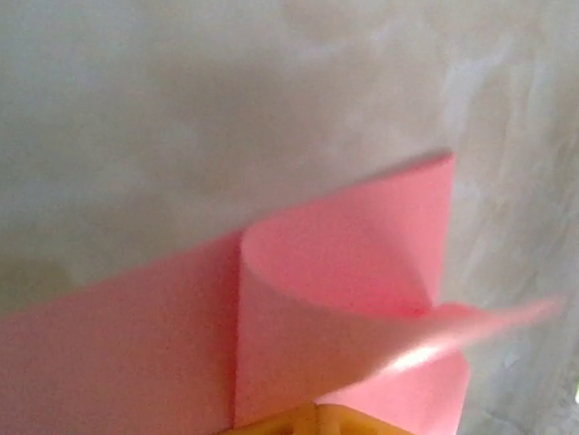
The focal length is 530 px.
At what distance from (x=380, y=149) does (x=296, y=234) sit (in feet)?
0.071

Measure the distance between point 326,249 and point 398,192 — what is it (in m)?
0.019

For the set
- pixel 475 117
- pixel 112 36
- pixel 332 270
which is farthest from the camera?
pixel 475 117

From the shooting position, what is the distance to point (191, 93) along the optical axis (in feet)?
0.196

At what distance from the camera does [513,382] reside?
0.567ft

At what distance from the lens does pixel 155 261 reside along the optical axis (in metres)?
0.062

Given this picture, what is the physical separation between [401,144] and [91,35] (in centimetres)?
5.5

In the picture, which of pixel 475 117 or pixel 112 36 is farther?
pixel 475 117

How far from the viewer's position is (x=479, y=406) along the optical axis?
0.156 metres

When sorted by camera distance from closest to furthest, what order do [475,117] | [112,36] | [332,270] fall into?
1. [112,36]
2. [332,270]
3. [475,117]

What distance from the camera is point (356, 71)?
0.078 meters

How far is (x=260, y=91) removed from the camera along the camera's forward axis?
0.217ft

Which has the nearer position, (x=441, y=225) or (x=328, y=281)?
(x=328, y=281)

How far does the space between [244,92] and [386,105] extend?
0.029 meters

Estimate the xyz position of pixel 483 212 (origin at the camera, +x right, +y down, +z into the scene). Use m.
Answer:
(0.045, -0.001, 0.120)

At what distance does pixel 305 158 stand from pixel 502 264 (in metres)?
0.085

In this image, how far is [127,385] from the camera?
6.4 cm

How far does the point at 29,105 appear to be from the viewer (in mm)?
49

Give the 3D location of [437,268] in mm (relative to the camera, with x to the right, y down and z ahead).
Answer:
(31, 11, 110)

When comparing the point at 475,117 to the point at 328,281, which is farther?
the point at 475,117

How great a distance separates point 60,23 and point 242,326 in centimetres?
4.5

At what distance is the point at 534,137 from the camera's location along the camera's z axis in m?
0.129

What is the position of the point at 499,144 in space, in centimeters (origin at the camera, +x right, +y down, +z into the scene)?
(4.7, -1.6, 11.6)
